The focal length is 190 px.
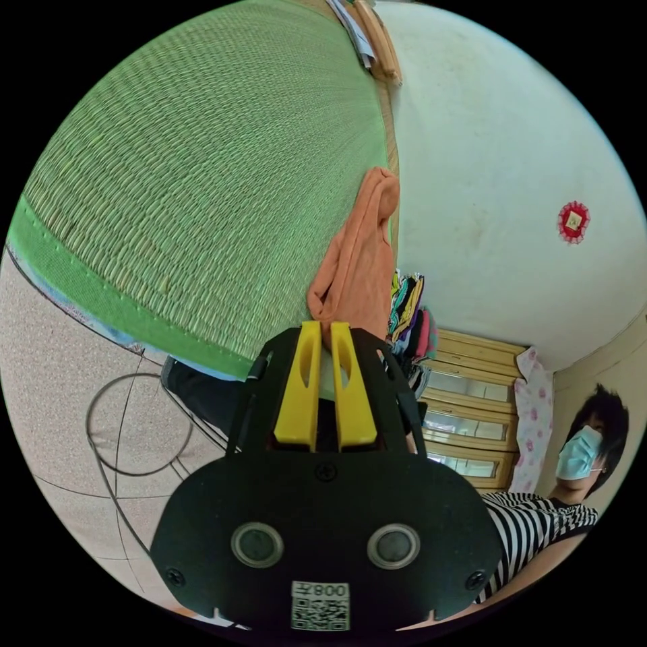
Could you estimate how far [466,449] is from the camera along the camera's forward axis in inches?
63.11

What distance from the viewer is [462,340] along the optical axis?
217.7 cm

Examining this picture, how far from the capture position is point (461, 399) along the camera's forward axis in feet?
6.178

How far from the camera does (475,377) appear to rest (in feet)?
6.361

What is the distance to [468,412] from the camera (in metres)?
1.794

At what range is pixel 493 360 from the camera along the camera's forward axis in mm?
1967

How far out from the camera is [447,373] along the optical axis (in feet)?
6.693

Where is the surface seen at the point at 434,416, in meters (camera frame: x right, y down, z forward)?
(1.252, 0.998, 1.878)

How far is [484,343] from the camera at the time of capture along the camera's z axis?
82.37 inches

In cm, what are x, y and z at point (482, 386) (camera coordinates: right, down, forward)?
(198.7, 71.9, 188.9)

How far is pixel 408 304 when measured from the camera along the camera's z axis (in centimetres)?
140.6

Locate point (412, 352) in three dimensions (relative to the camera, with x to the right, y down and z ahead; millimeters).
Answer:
(862, 227, 1788)
